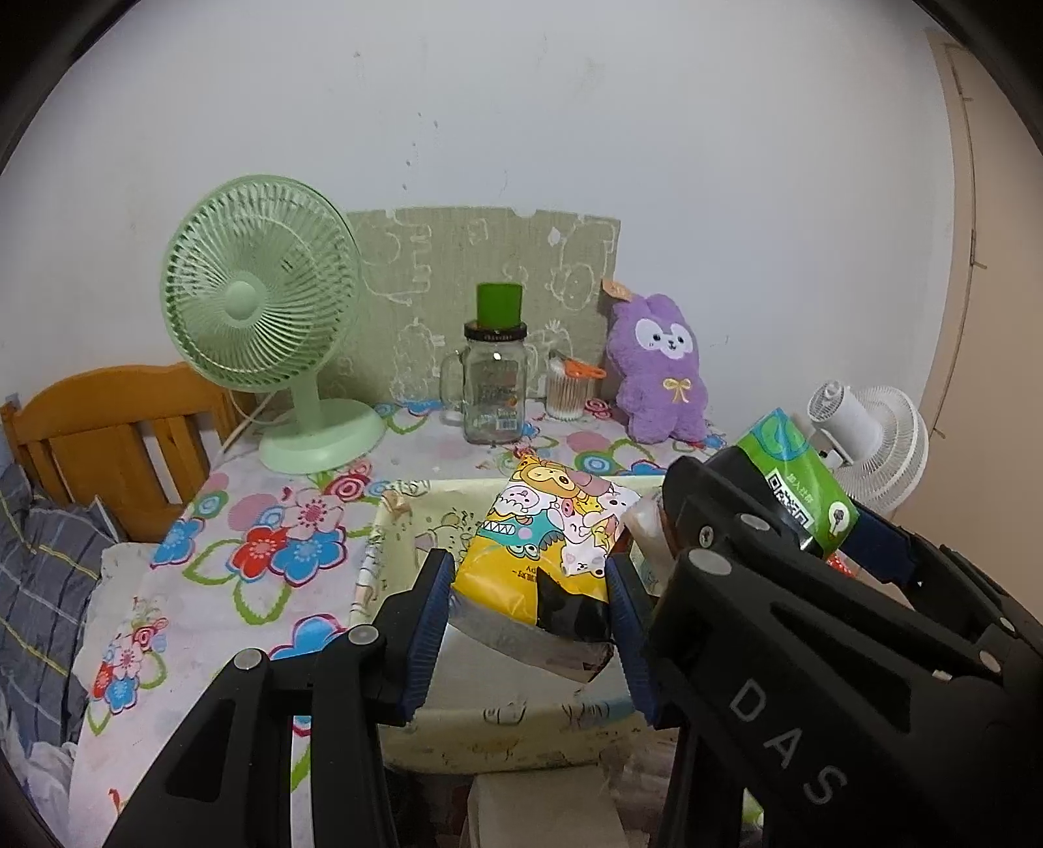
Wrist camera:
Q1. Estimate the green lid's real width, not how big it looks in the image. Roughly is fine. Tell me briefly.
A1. It measures about 5 centimeters.

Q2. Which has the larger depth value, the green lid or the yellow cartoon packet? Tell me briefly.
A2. The green lid is farther.

